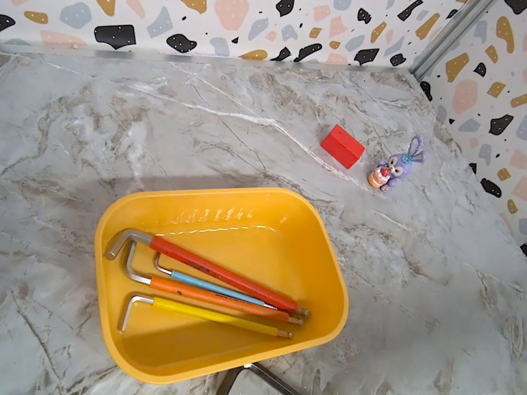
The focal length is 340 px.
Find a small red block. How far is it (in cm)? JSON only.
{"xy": [344, 148], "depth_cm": 51.3}
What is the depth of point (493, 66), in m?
0.65
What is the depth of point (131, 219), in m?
0.34
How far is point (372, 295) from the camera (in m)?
0.45
